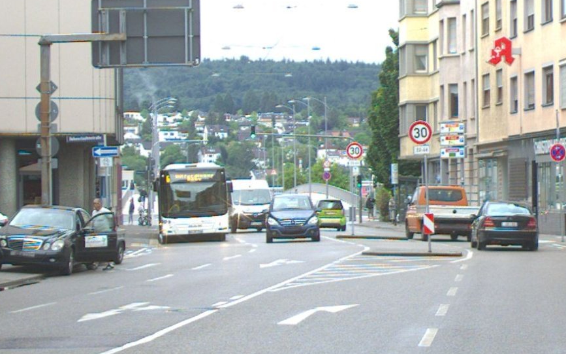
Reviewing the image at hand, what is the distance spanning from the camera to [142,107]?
78036 mm

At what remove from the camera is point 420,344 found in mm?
23352

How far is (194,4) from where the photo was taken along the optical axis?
187ft

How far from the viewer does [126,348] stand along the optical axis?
23056mm

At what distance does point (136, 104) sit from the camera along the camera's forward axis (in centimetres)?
7434

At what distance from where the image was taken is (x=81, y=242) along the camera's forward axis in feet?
158

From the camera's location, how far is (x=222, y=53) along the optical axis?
5692cm

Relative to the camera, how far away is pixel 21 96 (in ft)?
237

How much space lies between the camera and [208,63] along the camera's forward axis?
2238 inches
